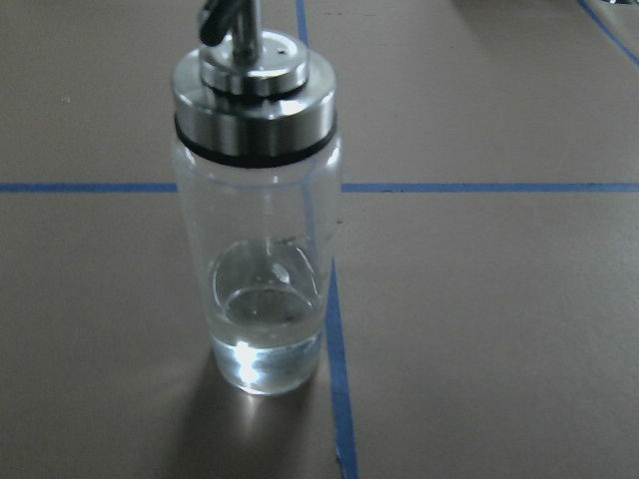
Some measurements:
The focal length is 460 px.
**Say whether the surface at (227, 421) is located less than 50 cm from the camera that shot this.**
Yes.

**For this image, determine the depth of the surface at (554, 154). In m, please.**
Approx. 0.411 m.

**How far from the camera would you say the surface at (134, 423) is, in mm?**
Approx. 229 mm.

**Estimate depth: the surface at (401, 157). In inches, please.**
Approx. 15.4 in.

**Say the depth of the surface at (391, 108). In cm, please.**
Approx. 44.1 cm.

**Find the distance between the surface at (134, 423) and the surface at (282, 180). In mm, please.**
Approx. 153 mm.

